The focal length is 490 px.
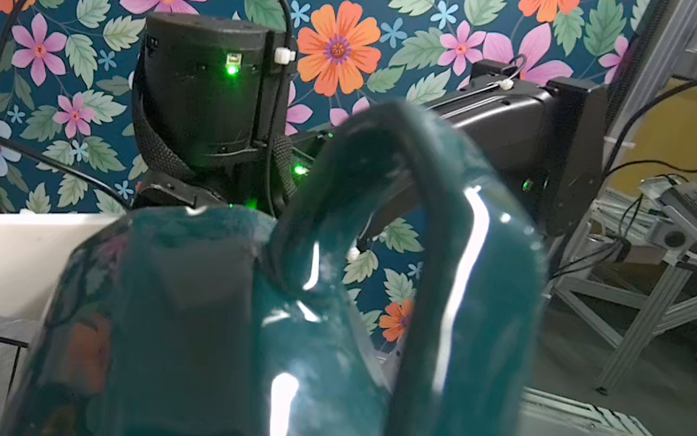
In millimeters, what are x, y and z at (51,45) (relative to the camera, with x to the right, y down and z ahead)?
(-446, -248, 651)

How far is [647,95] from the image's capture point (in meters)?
0.791

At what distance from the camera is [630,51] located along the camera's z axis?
2.621 ft

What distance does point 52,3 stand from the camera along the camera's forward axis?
0.634m

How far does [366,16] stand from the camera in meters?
0.722

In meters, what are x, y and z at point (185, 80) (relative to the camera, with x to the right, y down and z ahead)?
(-0.072, -0.057, 0.206)

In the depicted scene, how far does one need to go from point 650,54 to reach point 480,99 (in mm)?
534

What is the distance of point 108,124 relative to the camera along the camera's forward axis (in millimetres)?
704

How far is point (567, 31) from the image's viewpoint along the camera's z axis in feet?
2.550

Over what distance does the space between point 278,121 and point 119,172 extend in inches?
23.12

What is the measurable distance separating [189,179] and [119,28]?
56.4 cm

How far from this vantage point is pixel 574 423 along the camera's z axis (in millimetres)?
935

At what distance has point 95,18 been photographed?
2.141 feet

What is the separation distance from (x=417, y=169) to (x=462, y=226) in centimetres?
1.1

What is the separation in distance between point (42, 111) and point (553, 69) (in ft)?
2.485

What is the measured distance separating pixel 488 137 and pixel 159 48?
225mm

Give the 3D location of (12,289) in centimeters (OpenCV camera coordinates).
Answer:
(-11.2, 2.3, 13.9)

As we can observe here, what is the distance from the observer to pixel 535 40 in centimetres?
77.4
